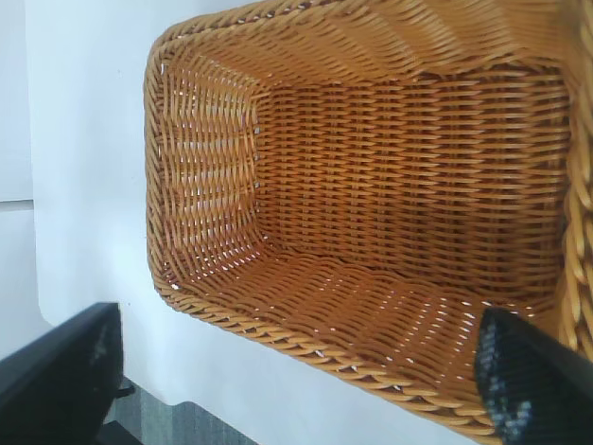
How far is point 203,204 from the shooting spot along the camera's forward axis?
36.0cm

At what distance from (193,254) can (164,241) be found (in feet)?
0.076

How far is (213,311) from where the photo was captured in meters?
0.301

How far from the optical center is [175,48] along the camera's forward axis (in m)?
0.313

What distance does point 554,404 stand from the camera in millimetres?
90

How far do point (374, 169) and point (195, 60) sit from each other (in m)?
0.140

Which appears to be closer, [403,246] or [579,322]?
[579,322]

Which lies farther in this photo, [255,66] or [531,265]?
[255,66]

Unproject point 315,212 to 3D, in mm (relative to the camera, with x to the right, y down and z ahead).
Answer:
(15, -7, 341)

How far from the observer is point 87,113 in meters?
0.601

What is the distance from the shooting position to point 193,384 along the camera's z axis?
1.629 feet

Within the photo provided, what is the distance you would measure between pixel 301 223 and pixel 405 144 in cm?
10.0

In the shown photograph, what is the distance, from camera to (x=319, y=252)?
341mm

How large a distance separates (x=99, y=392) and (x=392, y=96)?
0.235 metres

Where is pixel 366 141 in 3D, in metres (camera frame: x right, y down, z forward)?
(0.045, -0.051, 0.306)

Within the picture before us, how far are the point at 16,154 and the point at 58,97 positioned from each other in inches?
7.24

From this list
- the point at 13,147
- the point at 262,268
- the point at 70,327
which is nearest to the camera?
the point at 70,327

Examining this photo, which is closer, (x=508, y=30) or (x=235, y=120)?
(x=508, y=30)

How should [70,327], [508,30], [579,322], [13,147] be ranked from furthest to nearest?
[13,147], [508,30], [579,322], [70,327]

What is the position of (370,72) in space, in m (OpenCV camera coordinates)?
(0.044, -0.089, 0.286)

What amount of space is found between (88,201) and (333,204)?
41.5 centimetres

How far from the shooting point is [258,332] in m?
0.268

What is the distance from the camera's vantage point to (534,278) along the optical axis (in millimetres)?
246
